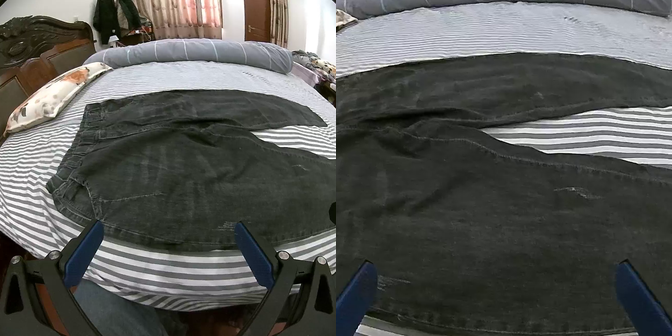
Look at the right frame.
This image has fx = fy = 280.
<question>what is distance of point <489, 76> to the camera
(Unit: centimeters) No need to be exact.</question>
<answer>approximately 45 cm</answer>
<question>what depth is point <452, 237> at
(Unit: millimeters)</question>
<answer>approximately 244 mm</answer>
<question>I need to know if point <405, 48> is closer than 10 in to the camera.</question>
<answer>no</answer>
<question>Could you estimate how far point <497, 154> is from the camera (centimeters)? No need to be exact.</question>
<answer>approximately 32 cm</answer>
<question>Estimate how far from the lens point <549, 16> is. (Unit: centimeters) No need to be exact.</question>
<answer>approximately 73 cm</answer>
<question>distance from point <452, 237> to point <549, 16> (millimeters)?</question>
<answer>approximately 717 mm</answer>
